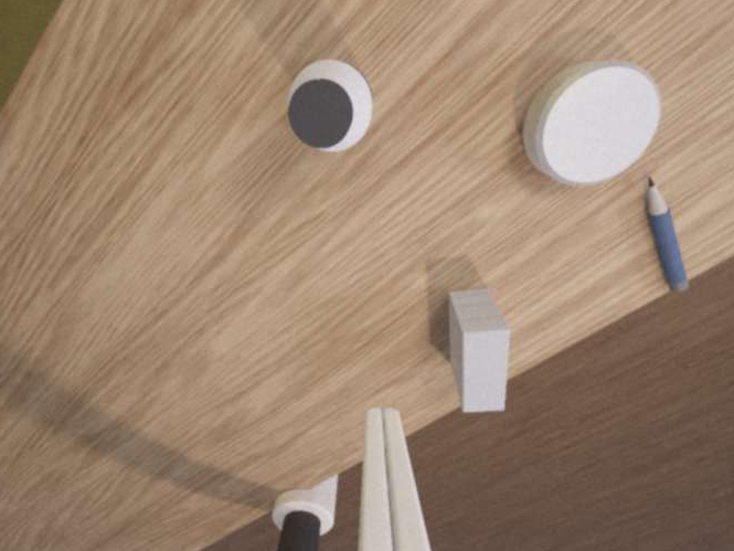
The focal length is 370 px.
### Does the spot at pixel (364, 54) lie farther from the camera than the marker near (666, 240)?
no

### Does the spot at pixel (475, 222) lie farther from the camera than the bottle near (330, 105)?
yes

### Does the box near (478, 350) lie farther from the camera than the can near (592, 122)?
yes

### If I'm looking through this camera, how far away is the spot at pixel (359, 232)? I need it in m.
around 0.352 meters

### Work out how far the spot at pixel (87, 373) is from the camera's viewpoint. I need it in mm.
around 444 millimeters

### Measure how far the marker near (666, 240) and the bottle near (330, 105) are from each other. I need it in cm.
around 32.6 centimeters

